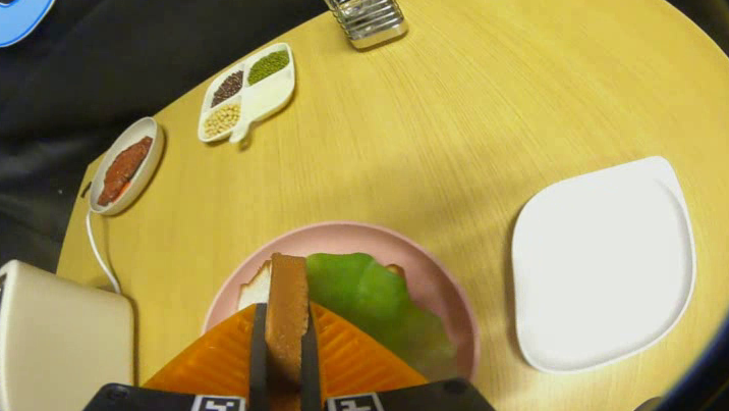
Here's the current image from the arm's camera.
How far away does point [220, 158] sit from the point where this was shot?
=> Seen from the camera, point [220, 158] lies at a depth of 38.3 cm.
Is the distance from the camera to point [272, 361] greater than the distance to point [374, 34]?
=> No.
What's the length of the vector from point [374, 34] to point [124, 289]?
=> Point [124, 289] lies at a distance from point [374, 34] of about 47.6 cm.
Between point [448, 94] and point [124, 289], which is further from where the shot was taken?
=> In this photo, of point [124, 289] and point [448, 94], the more distant one is point [124, 289].
